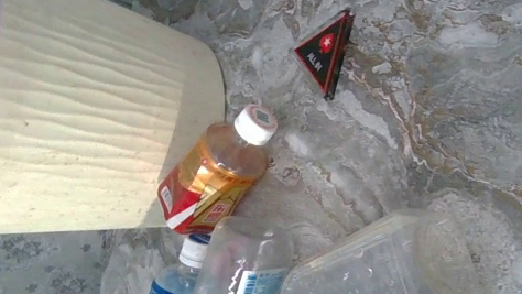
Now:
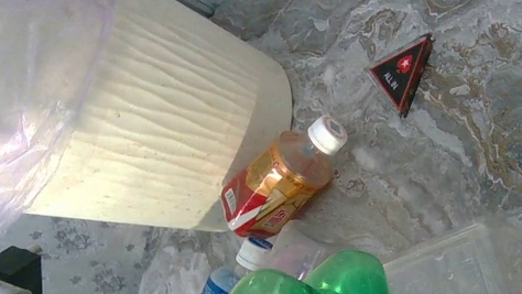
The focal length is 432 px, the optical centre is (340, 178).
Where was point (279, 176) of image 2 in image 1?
[209, 173]
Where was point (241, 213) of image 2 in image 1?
[178, 211]
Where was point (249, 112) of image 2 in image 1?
[177, 103]
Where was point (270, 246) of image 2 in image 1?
[209, 243]
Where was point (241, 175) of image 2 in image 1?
[174, 172]
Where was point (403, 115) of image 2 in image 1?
[329, 97]
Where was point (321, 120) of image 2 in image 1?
[246, 110]
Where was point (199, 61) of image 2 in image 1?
[113, 56]
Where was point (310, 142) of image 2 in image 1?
[237, 135]
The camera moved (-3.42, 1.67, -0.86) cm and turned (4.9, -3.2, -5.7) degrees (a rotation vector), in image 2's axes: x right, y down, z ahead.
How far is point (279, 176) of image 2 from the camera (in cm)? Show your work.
Match in image 1: (209, 173)
Lens distortion: small
Corrected for the turn = (209, 173) rotated by (-4.9, 3.2, 5.7) degrees = (234, 198)
Parallax in x = 234 - 279 = -45 px
Pixels from centre = 234 - 340 = -106 px
Depth = (focal length · move right - pixels from centre · move ahead) / parallax = (432 · (-3.42) - (-106) · (-0.86)) / (-45) = (-1477.44 - 91.16) / (-45) = -1568.6 / (-45) = 34.9 cm
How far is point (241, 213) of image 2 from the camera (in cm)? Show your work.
Match in image 1: (178, 211)
Lens distortion: small
Corrected for the turn = (178, 211) rotated by (-4.9, 3.2, 5.7) degrees = (199, 232)
Parallax in x = 199 - 241 = -42 px
Pixels from centre = 199 - 340 = -141 px
Depth = (focal length · move right - pixels from centre · move ahead) / parallax = (432 · (-3.42) - (-141) · (-0.86)) / (-42) = (-1477.44 - 121.26) / (-42) = -1598.7 / (-42) = 38.1 cm
